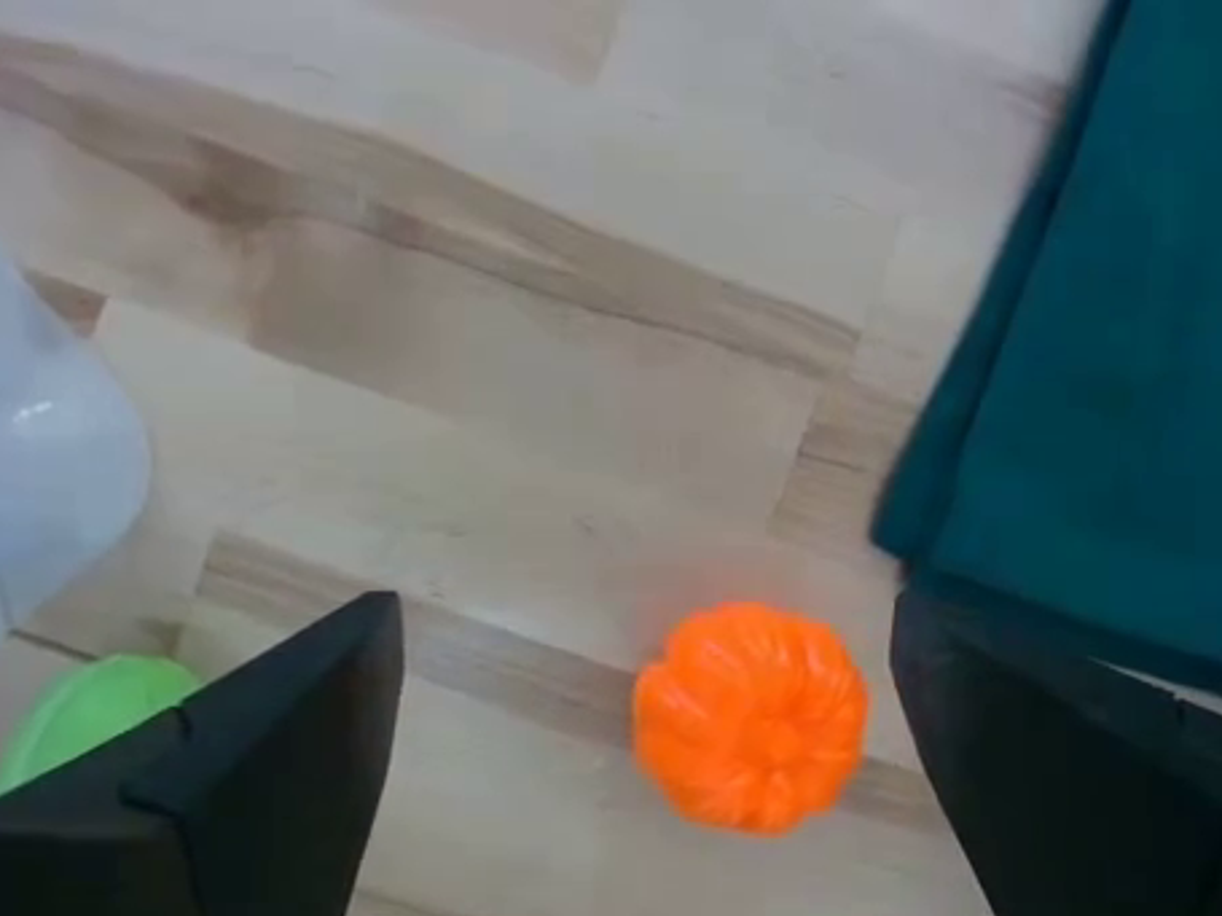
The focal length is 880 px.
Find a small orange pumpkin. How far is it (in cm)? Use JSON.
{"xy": [750, 699], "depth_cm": 18.5}
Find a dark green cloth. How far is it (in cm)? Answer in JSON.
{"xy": [1164, 474], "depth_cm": 21.2}
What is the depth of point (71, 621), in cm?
21.5
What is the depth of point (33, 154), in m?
0.210
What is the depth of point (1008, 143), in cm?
21.7
